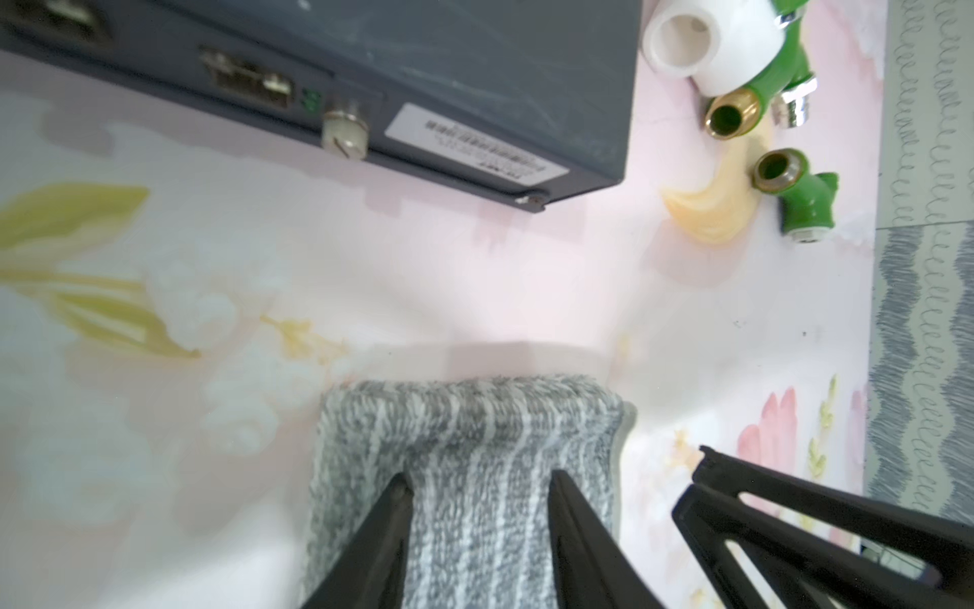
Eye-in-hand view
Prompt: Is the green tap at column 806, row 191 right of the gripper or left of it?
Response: Right

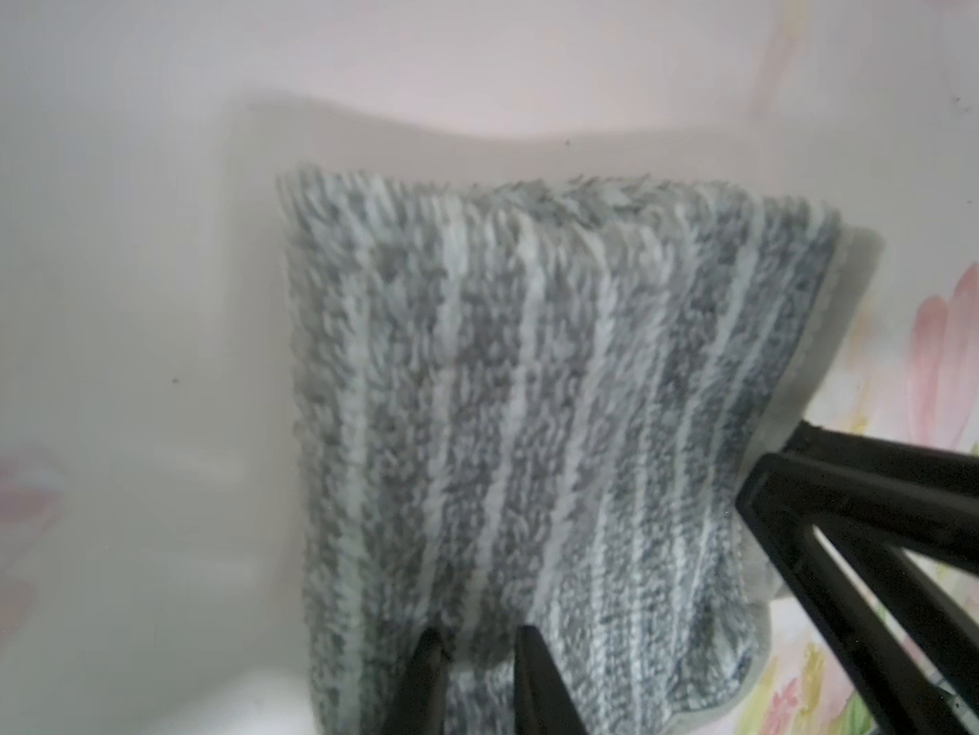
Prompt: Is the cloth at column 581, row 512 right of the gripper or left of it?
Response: Right

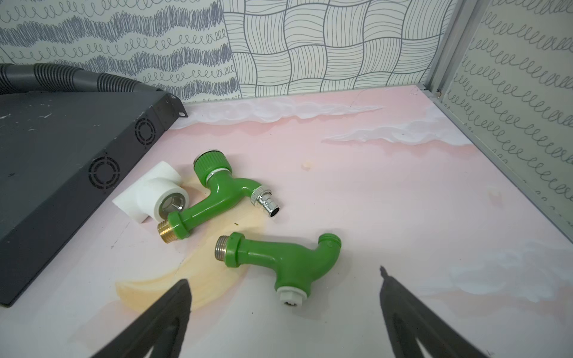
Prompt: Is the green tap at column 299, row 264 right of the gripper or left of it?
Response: Right

